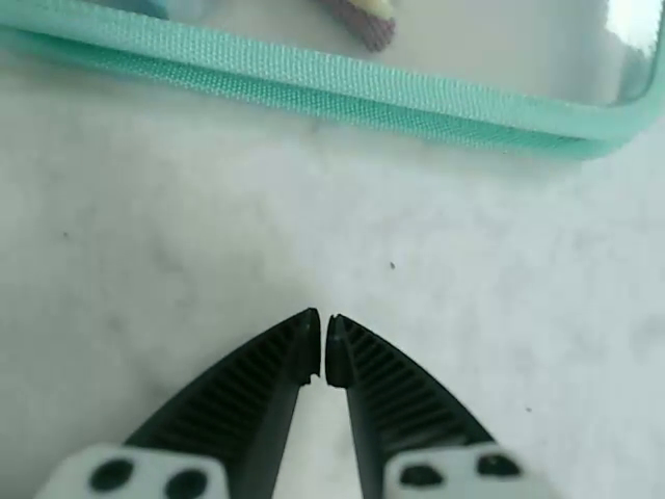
Input: What distance separates point <530, 117> from the camera? Round it.
Output: 15 cm.
Input: Range to point <106, 48>? Round it.
Output: 14 cm.
Input: Can you tell how far point <520, 446> is from the camera? Round it.
Output: 15 cm.
